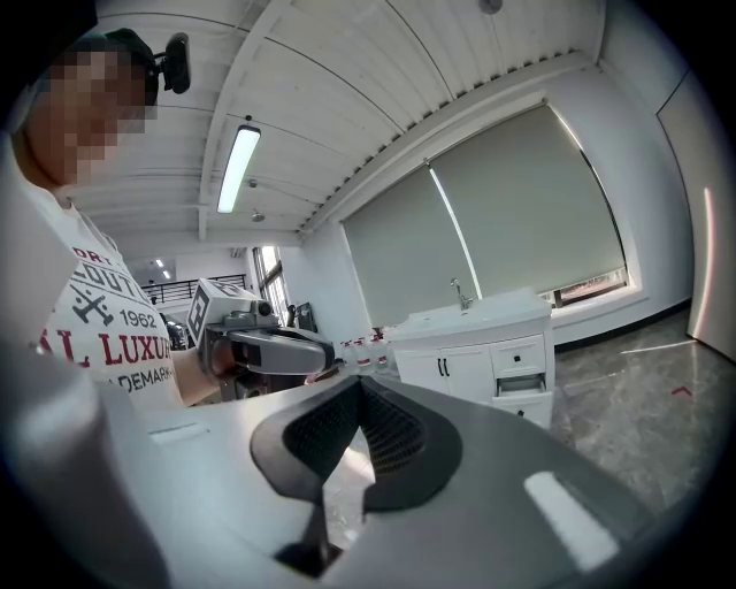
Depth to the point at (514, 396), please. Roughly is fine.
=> 74 cm
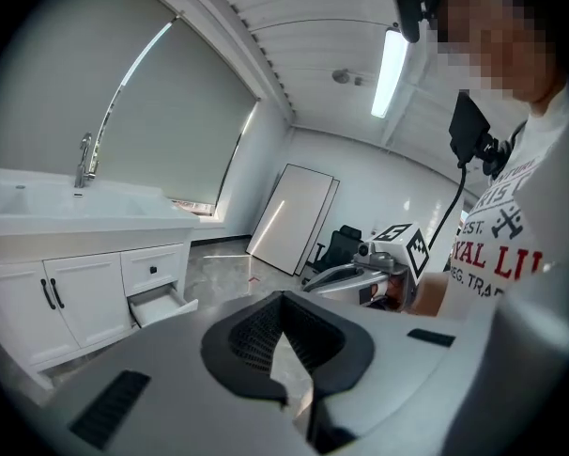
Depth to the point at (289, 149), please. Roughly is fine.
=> 294 cm
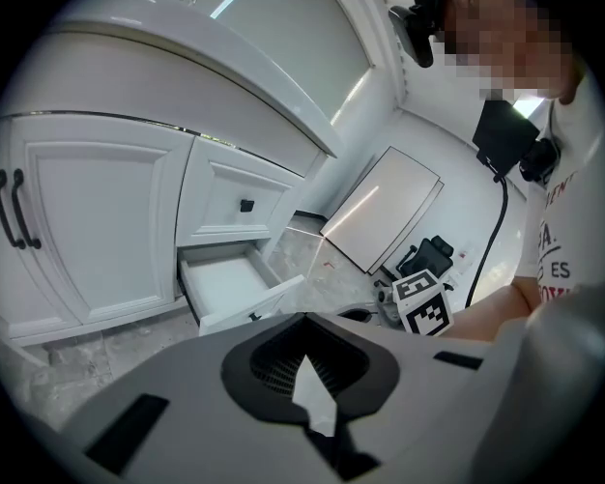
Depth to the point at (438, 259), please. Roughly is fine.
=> 155 cm
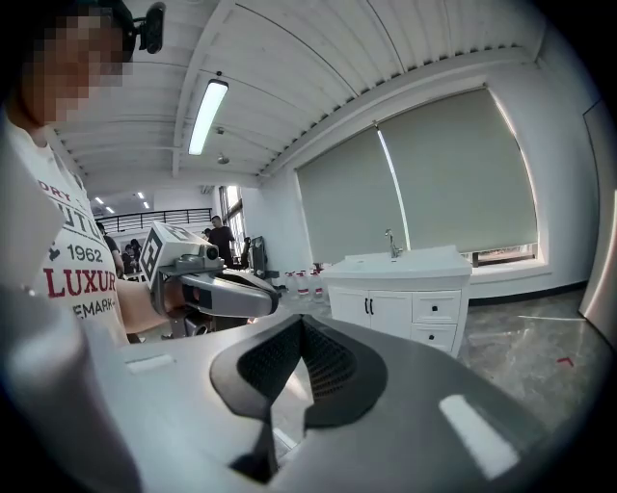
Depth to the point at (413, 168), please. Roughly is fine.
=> 156 cm
